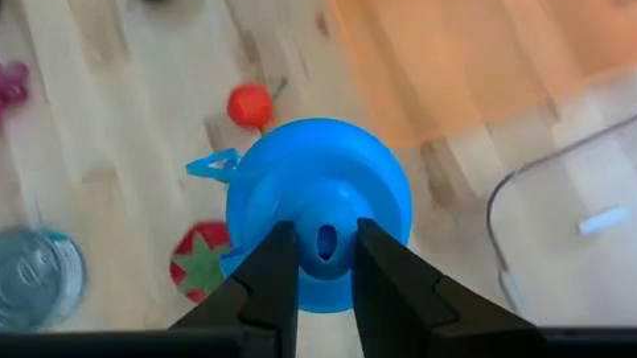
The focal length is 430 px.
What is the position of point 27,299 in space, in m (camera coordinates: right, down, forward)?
(-0.231, 0.095, 0.326)

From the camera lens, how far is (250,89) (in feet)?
1.12

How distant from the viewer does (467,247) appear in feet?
1.14

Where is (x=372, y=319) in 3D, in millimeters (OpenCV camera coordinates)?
(11, 28, 88)

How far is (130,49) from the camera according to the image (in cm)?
38.3

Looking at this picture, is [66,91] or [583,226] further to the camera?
[66,91]

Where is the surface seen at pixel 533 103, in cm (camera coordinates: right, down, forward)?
(17.5, -6.2, 36.0)

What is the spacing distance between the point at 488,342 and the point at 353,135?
0.08 meters

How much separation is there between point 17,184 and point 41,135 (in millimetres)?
49

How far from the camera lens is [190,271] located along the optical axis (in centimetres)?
29.3

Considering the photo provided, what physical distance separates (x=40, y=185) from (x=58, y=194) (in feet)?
0.07

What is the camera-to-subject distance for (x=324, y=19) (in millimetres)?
379

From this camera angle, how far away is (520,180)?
353 mm

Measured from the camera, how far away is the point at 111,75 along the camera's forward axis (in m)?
0.38

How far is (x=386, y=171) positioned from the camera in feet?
0.39

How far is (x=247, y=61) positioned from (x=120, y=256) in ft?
0.66

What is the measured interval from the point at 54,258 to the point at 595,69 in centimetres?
46.3

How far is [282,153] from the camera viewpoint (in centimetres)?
11.9

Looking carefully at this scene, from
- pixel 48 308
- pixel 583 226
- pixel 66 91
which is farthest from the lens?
pixel 66 91

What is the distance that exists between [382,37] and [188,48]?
173 millimetres

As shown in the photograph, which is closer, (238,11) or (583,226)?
(583,226)

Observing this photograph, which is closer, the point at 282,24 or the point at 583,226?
the point at 583,226

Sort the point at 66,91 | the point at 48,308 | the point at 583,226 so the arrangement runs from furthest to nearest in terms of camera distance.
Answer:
the point at 66,91 → the point at 583,226 → the point at 48,308
